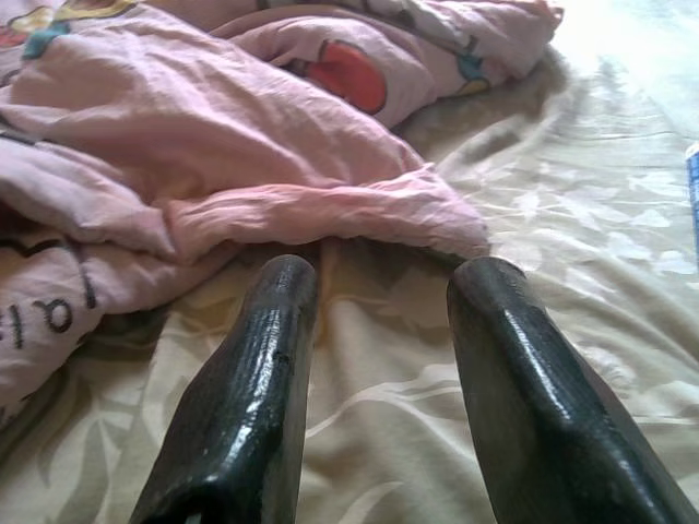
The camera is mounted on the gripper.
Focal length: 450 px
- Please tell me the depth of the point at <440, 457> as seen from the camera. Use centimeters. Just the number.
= 17.9
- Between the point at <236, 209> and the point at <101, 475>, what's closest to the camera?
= point at <101, 475>
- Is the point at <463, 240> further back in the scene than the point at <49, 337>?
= yep
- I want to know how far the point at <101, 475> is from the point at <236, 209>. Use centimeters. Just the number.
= 13.1
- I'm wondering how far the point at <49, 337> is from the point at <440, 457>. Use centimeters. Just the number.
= 16.8
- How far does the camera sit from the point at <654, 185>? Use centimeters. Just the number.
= 32.8
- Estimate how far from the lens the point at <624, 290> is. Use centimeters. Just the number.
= 25.3
